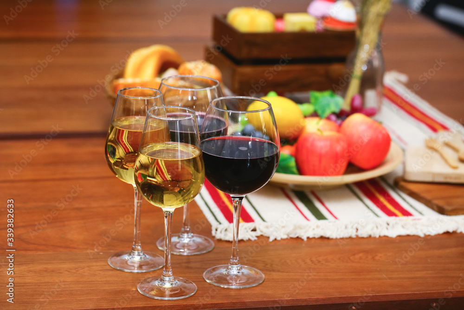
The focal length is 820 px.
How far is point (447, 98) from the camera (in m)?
1.540
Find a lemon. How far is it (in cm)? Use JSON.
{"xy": [281, 115], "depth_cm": 116.7}
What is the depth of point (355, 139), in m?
1.150
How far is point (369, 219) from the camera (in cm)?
108.0
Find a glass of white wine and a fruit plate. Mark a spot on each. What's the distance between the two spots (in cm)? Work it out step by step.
Glass of white wine: pixel (169, 182), depth ~ 87.4 cm
Fruit plate: pixel (340, 179), depth ~ 111.5 cm
Offset in the image plane ~ 21.6 cm
Depth offset = 111.5 - 87.4 = 24.1 cm
Total distance = sqrt(offset in the image plane**2 + depth offset**2) = sqrt(21.6**2 + 24.1**2) = 32.4 cm
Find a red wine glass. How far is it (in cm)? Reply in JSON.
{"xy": [239, 167], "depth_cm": 91.1}
